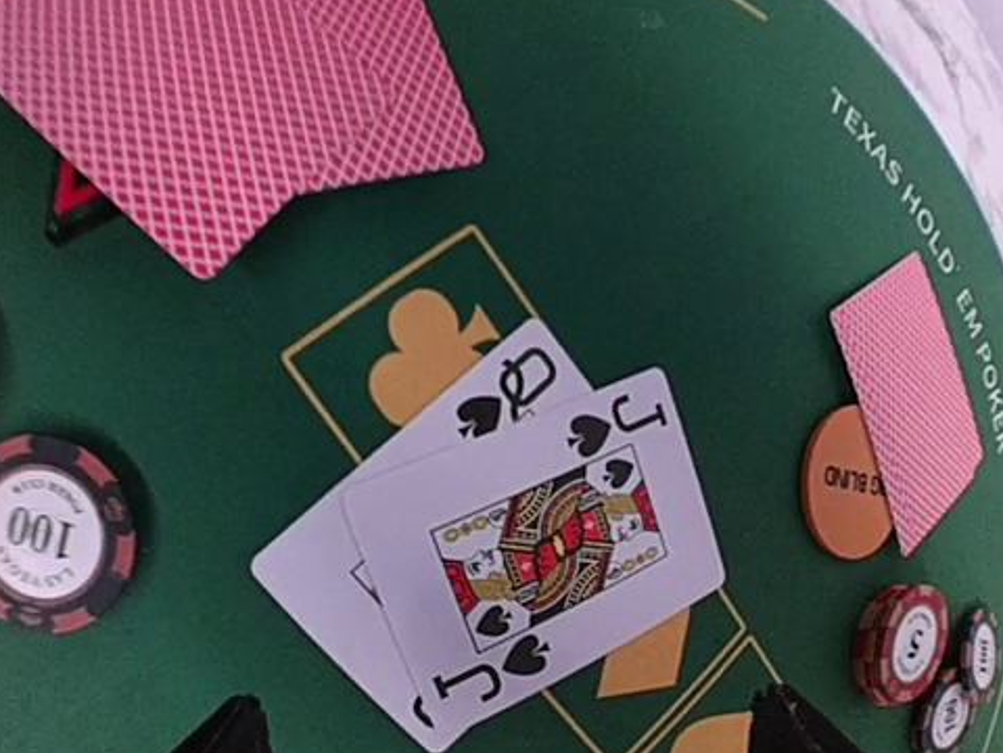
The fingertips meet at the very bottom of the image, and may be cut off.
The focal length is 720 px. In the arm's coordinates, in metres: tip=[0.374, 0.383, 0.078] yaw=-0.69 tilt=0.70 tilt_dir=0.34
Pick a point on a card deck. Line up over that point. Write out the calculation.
Card deck: pixel (525, 551)
Where the gripper would land: (398, 645)
Error right in the image ~ 0.030 m
Error up in the image ~ 0.020 m
Image right, in the arm's axes = (cos(yaw), sin(yaw)) = (cos(-0.69), sin(-0.69)) = (0.771, -0.637)
Image up, in the arm's axes = (-sin(yaw), cos(yaw)) = (0.637, 0.771)
Move = error right * image right + error up * image up = 0.030 * (0.771, -0.637) + 0.020 * (0.637, 0.771) = (0.036, -0.004) m
New position = tip + move = (0.374, 0.383) + (0.036, -0.004) = (0.410, 0.379) m
Length of the move = sqrt(0.036**2 + (-0.004)**2) = 0.036 m
Lined up to begin with (within 0.02 m)? 0.036 >= 0.02, so no
